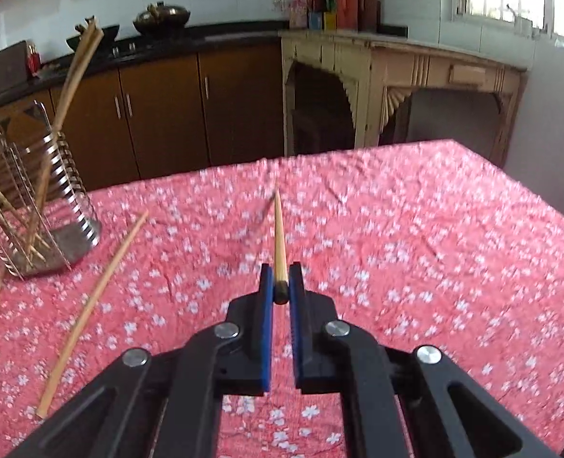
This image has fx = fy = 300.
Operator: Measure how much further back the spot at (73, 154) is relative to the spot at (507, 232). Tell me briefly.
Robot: 88.3 centimetres farther.
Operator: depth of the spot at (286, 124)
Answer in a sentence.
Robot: I'd estimate 140.5 centimetres.
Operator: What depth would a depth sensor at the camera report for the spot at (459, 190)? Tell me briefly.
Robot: Estimated at 38.4 centimetres.
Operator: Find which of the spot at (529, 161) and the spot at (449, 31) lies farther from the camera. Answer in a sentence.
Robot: The spot at (449, 31) sits farther back.
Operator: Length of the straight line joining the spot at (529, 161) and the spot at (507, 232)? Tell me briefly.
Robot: About 95.0 centimetres.
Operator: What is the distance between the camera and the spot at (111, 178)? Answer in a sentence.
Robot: I'd say 134.2 centimetres.
